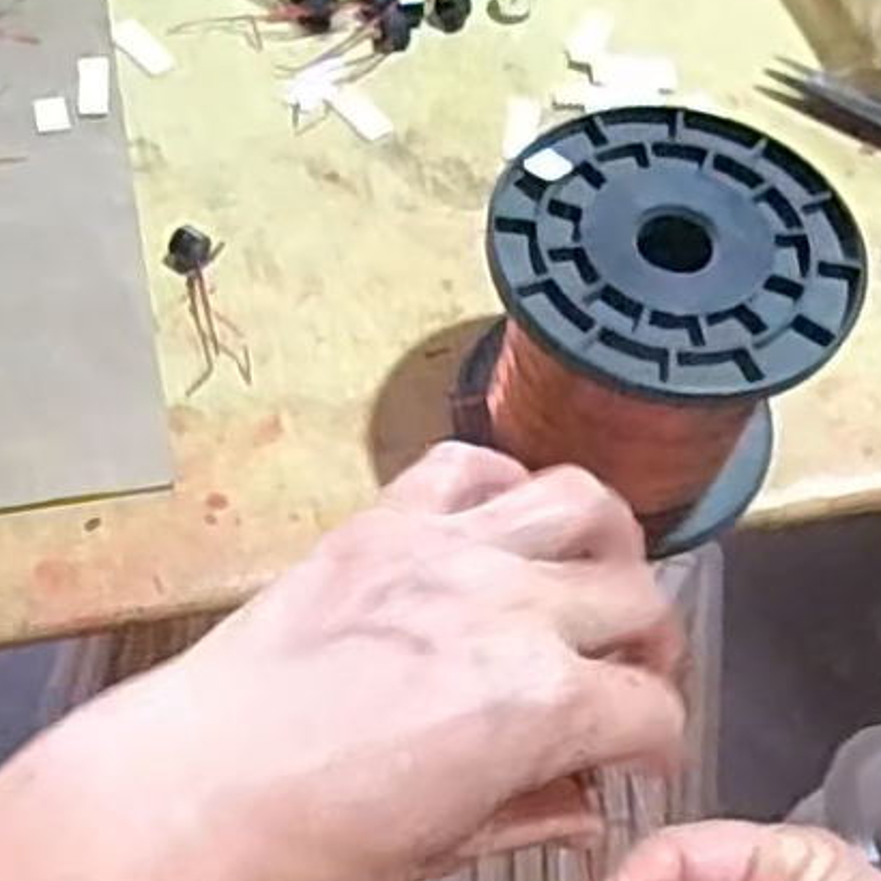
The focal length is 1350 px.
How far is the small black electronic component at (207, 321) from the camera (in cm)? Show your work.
Endpoints: (177, 226), (212, 372)
True span ~ 4.9 cm
Span in pixels = sqrt((212 - 177)**2 + (372 - 226)**2) = 150 px
Distance = focal length * true span / span in pixels = 1350 * 4.9 / 150 = 44.1 cm
